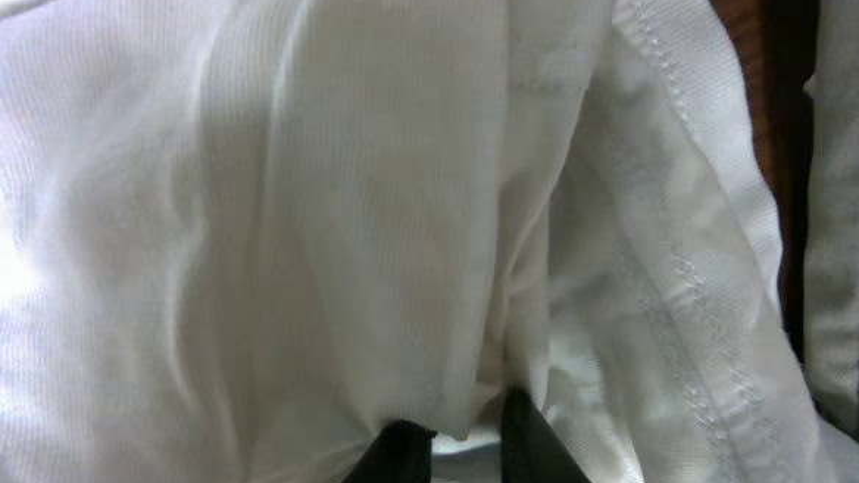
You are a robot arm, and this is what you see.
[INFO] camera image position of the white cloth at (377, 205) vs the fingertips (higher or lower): higher
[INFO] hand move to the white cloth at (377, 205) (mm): left by 14 / up by 47 / forward by 0
